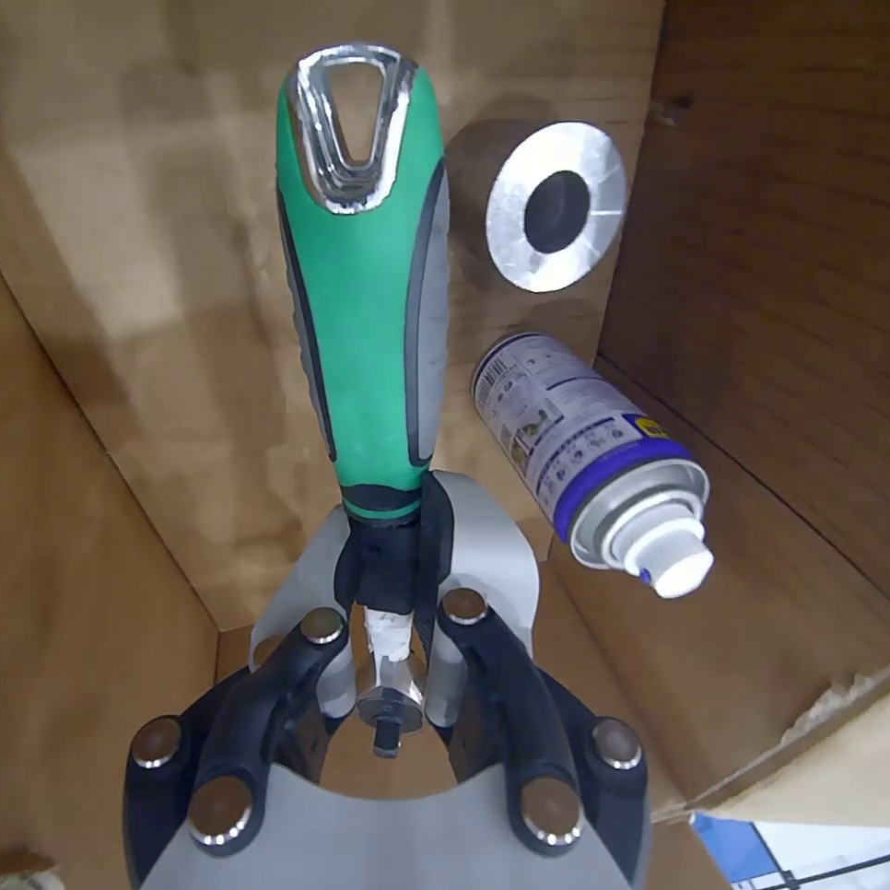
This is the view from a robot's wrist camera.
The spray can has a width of 4.5 centimetres.
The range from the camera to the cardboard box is 10.1 centimetres.
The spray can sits 13.2 centimetres from the camera.
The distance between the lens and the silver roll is 11.8 centimetres.
